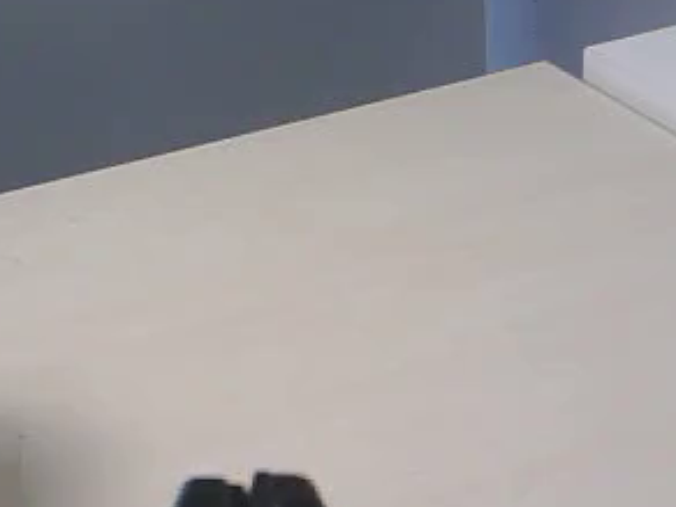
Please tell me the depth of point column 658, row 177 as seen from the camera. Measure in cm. 58.4 cm
